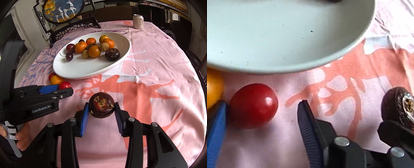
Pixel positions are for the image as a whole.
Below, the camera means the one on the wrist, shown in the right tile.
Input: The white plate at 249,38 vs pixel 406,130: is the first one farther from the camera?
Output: Yes
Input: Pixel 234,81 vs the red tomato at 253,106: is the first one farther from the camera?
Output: Yes
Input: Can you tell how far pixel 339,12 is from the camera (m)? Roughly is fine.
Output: 0.19 m
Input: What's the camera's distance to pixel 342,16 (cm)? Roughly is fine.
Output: 18 cm
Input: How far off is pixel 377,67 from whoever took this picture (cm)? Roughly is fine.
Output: 19 cm
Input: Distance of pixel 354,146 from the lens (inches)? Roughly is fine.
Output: 3 in
